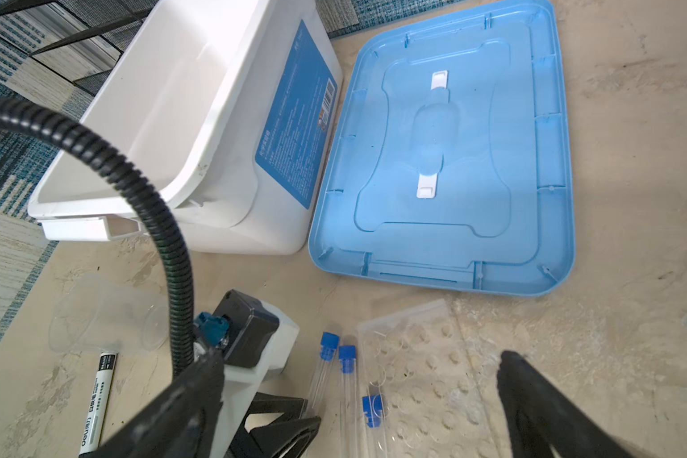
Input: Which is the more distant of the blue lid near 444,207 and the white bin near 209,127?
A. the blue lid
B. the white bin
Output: A
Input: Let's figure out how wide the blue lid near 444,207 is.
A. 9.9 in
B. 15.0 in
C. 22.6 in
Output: A
